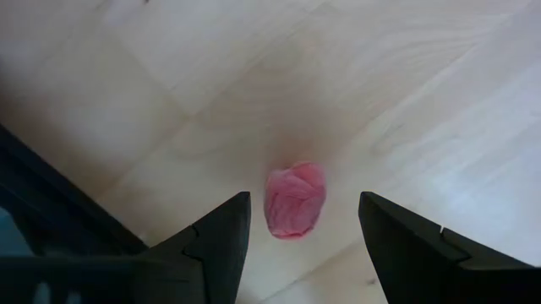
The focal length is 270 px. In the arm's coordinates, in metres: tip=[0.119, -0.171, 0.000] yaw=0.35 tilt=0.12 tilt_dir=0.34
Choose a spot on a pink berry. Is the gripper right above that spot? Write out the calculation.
Pink berry: at (295, 200)
Where the gripper would land: (298, 202)
Error right in the image ≈ -0.003 m
Error up in the image ≈ 0.006 m
Image right, in the arm's axes = (cos(yaw), sin(yaw)) = (cos(0.35), sin(0.35)) = (0.939, 0.343)
Image up, in the arm's axes = (-sin(yaw), cos(yaw)) = (-0.343, 0.939)
Move = error right * image right + error up * image up = -0.003 * (0.939, 0.343) + 0.006 * (-0.343, 0.939) = (-0.005, 0.005) m
New position = tip + move = (0.119, -0.171) + (-0.005, 0.005) = (0.114, -0.166) m
Distance to move = sqrt((-0.005)^2 + 0.005^2) = 0.007 m
Lined up (within 0.02 m)? 0.007 < 0.02, so yes
